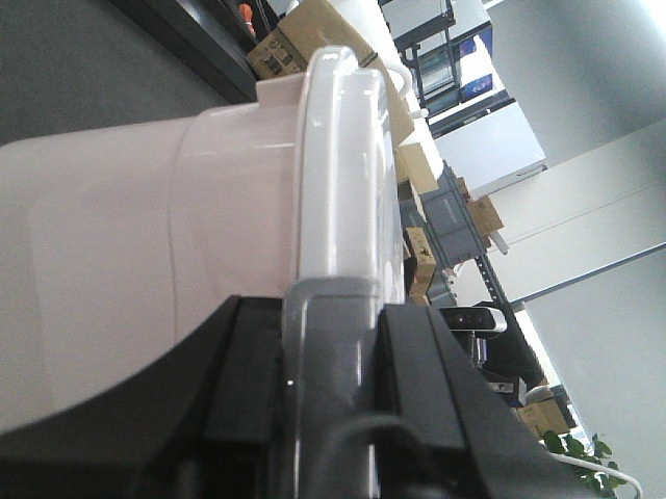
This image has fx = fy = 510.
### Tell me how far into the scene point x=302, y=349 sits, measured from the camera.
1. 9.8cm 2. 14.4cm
1

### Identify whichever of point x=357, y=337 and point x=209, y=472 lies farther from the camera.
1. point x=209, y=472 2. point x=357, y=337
2

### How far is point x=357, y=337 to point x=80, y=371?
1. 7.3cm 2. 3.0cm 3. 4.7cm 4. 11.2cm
4

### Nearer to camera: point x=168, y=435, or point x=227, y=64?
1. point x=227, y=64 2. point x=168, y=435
2

